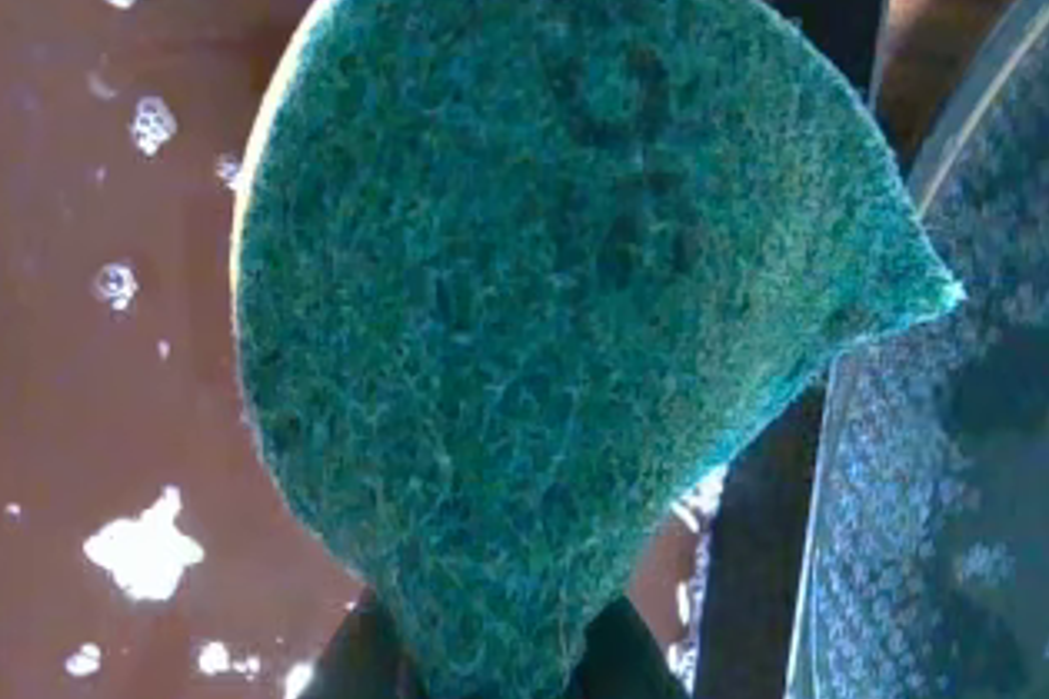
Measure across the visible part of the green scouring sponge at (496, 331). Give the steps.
True size ~ 4.2 cm
Opposite edges: (252, 138), (691, 484)
Apparent size = sqrt((691 - 252)**2 + (484 - 138)**2) = 559 px
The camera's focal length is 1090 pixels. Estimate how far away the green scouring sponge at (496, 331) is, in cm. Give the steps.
Depth = focal length * true size / apparent size = 1090 * 4.2 / 559 = 8.2 cm
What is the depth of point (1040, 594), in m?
0.221
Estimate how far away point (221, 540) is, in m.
0.193
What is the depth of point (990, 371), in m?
0.211
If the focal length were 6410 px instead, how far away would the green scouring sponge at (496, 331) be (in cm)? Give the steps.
Depth = focal length * true size / apparent size = 6410 * 4.2 / 559 = 48.2 cm
